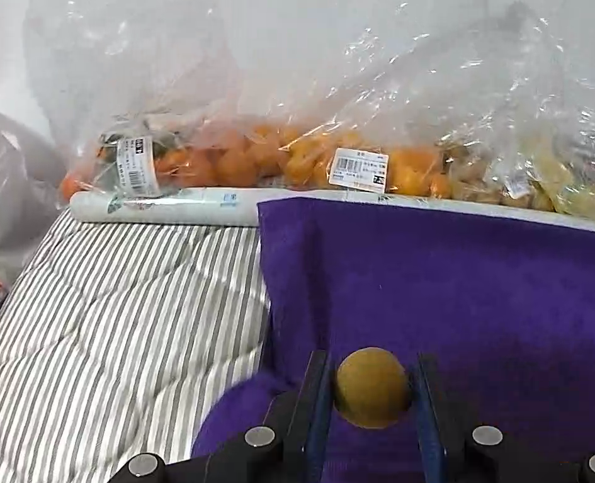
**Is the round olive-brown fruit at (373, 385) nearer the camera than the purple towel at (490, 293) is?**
Yep.

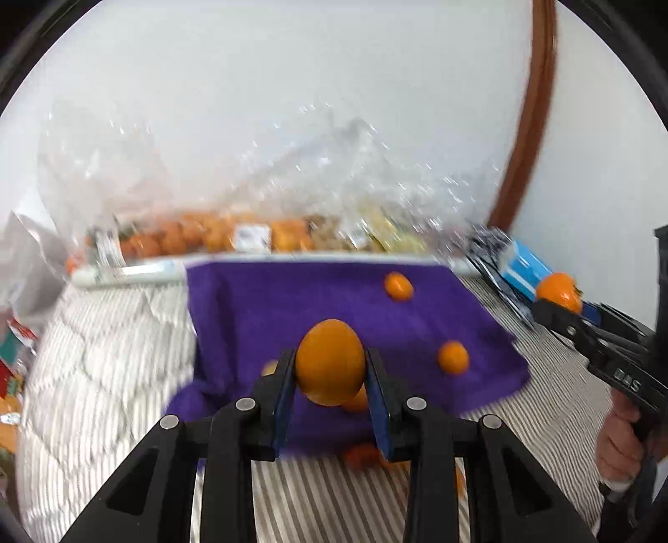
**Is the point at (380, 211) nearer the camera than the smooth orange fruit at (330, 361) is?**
Nope.

